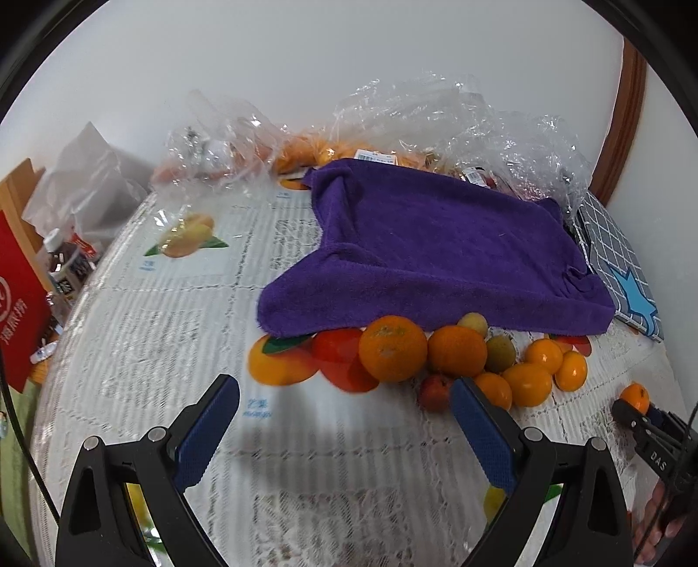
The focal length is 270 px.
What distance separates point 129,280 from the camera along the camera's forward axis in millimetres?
187

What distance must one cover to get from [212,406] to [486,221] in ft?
1.175

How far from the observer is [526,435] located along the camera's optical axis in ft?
0.207

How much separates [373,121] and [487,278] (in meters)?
0.290

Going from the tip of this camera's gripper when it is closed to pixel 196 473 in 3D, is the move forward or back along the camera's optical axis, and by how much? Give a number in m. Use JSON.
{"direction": "back", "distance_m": 0.067}

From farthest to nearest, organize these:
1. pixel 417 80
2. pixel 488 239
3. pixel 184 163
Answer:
pixel 417 80 > pixel 488 239 > pixel 184 163

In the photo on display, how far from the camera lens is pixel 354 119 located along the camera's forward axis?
33.6cm

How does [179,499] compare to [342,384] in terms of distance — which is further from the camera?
[342,384]

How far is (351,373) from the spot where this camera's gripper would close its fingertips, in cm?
3.2

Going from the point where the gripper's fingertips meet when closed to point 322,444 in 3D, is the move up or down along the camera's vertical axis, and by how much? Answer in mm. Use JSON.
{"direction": "down", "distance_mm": 43}

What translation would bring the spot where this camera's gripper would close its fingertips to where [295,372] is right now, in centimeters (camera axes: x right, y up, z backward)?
(-3.0, -0.8, -2.7)

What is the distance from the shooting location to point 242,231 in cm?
24.2

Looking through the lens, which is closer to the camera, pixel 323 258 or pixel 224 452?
pixel 224 452

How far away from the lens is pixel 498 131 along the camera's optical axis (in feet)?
1.066

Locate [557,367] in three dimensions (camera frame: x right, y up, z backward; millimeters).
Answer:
(165, -50, -155)

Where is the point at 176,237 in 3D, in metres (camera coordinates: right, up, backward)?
(-0.166, 0.065, -0.221)

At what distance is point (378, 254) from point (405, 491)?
0.605ft

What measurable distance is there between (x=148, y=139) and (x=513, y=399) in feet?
2.116

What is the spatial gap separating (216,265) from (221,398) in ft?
0.488

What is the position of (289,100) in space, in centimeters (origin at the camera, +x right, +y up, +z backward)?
(-9.2, 33.2, -34.2)

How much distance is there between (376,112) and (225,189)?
0.844 ft

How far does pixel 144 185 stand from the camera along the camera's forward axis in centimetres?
40.1

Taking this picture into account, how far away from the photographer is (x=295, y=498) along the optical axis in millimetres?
110

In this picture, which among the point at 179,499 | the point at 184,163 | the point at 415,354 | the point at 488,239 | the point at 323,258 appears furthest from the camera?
the point at 488,239

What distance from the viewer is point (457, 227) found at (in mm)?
286

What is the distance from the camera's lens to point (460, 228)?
285mm

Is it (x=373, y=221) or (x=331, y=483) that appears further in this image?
(x=373, y=221)
